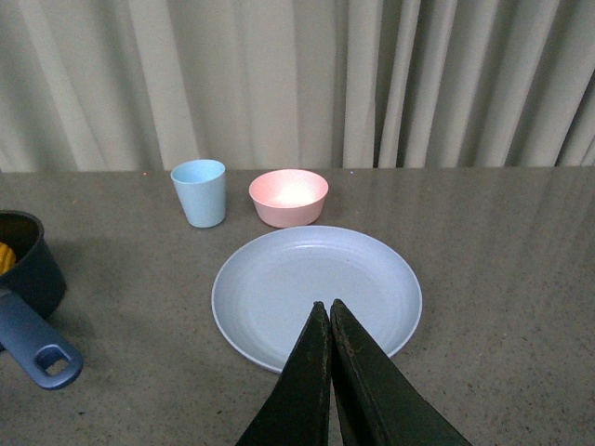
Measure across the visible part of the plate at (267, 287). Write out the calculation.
Actual size ≈ 22.1 cm
Opposite edges: (213, 310), (416, 280)
Size in pixels = √((416 - 213)² + (310 - 280)²) = 205 px
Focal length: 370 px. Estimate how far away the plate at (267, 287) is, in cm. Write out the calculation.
Depth = focal length × actual size / size in pixels = 370 × 22.1 / 205 = 39.9 cm
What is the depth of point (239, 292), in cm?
41.9
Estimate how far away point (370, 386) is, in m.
0.068
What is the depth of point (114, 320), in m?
0.407
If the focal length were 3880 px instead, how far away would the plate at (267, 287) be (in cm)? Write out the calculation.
Depth = focal length × actual size / size in pixels = 3880 × 22.1 / 205 = 418.3 cm
